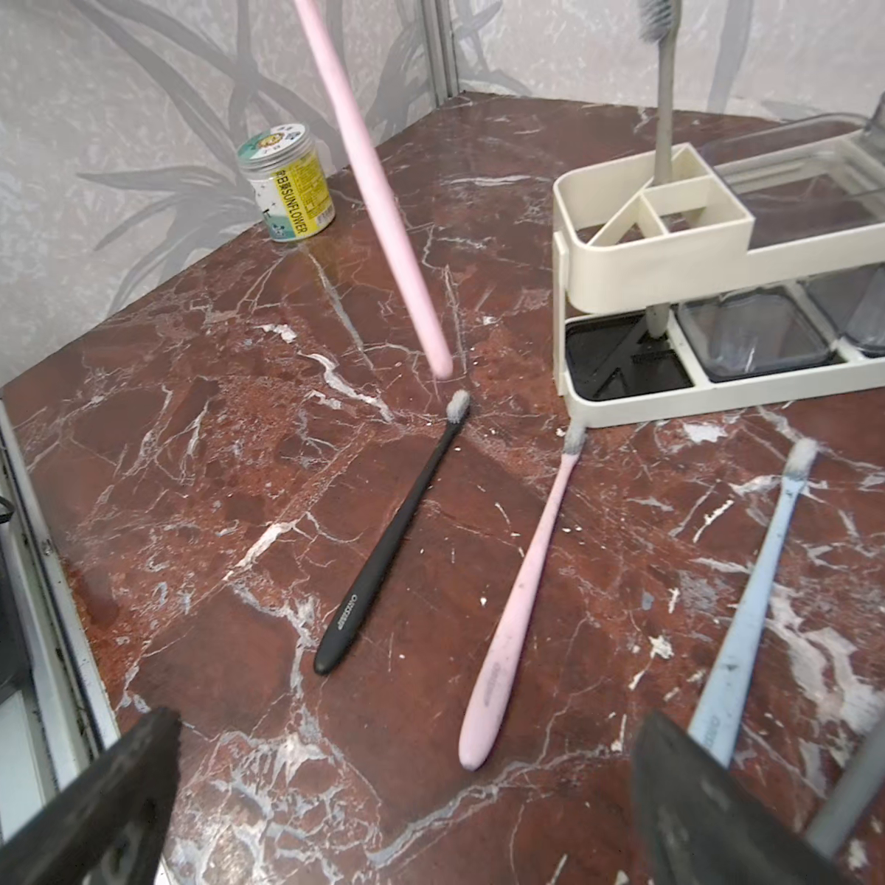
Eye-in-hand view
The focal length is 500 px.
Find the gripper displacement, left-right and up-down in the camera view, that aligns it with the toothbrush holder at column 857, row 237. No need to be exact.
right 20 cm; up 7 cm
In the left-right direction, how far is the blue toothbrush at column 759, row 597 from the fingers? No need to be exact.
right 16 cm
Tool tip moves 5 cm along its heading. Still short of the blue toothbrush at column 759, row 597 afterwards?
yes
What is the depth gap between the gripper fingertips and the toothbrush holder at column 857, row 237, along the approach direction only? No need to be exact.
17 cm
